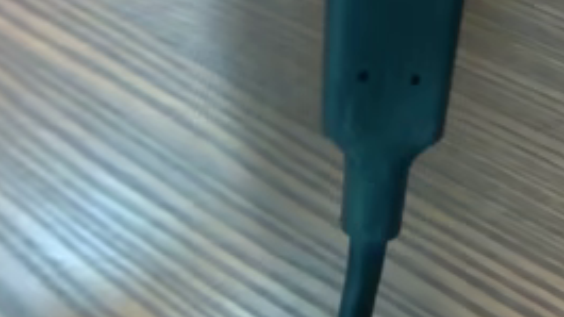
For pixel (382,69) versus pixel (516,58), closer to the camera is pixel (382,69).
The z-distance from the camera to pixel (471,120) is 206 mm.
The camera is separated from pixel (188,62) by 251 mm.
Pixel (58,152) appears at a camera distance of 282 mm.
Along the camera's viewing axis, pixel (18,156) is 292 mm out.
